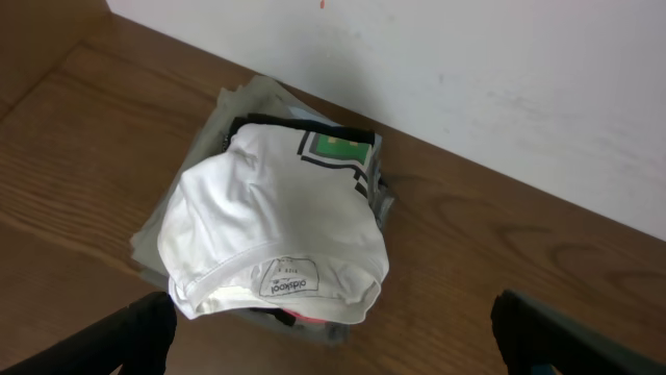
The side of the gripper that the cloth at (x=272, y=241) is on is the left.
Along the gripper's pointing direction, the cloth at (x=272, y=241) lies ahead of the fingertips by 0.204 metres.
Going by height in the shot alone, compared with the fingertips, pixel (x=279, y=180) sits higher.
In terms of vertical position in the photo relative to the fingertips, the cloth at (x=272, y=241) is further up.
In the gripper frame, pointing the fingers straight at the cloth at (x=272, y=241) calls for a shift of 0.062 metres to the left and 0.120 metres down.
